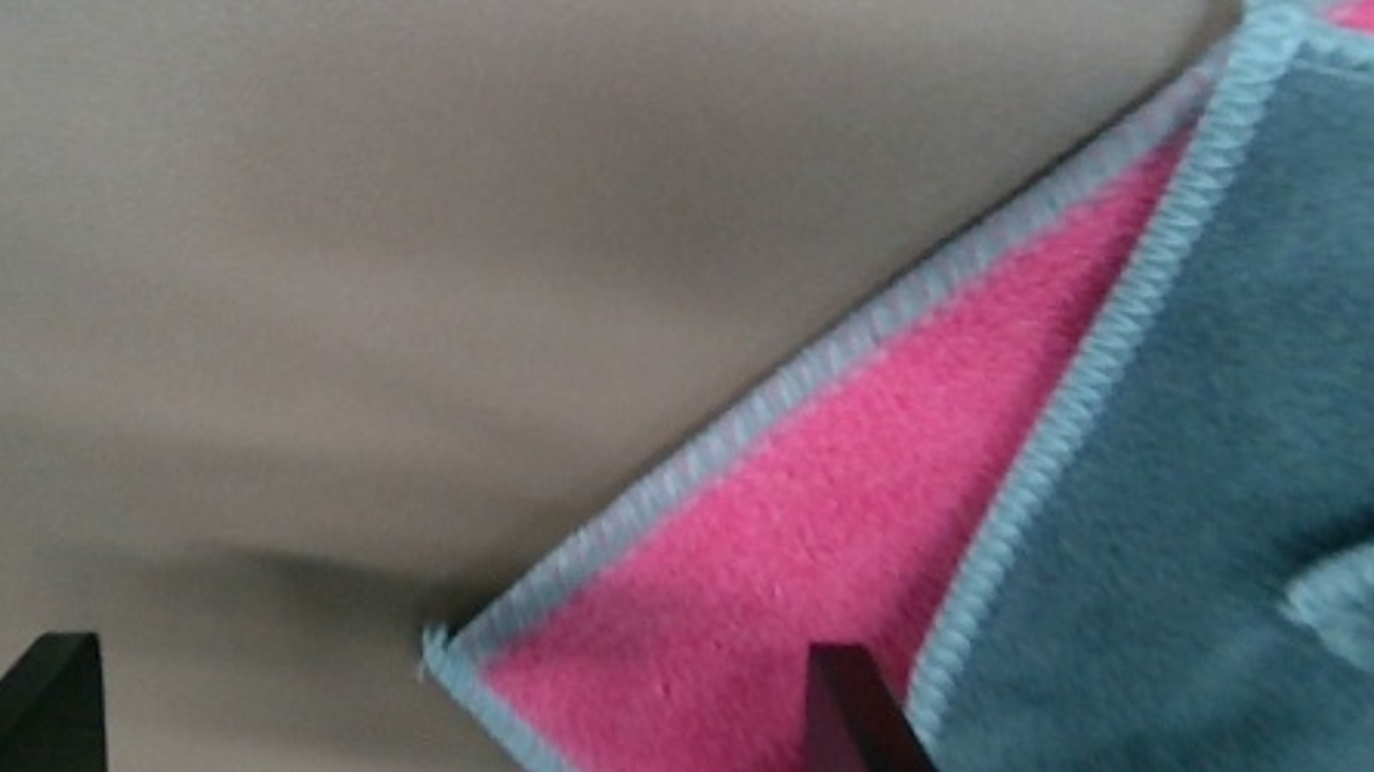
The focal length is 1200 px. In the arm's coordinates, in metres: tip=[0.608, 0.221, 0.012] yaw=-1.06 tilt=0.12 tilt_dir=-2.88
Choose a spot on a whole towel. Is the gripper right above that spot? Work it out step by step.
Whole towel: at (637, 671)
Going straight down, the gripper lands at: (473, 612)
Offset right in the image ≈ 0.024 m
Offset up in the image ≈ -0.010 m
Image right, in the arm's axes = (cos(yaw), sin(yaw)) = (cos(-1.06), sin(-1.06)) = (0.489, -0.872)
Image up, in the arm's axes = (-sin(yaw), cos(yaw)) = (0.872, 0.489)
Move = offset right × image right + offset up × image up = 0.024 × (0.489, -0.872) + (-0.010) × (0.872, 0.489) = (0.003, -0.026) m
Target = tip + move = (0.608, 0.221) + (0.003, -0.026) = (0.611, 0.195) m
Distance to move = √(0.003² + (-0.026)²) = 0.026 m
Lined up (within 0.02 m)? 0.026 ≥ 0.02, so no
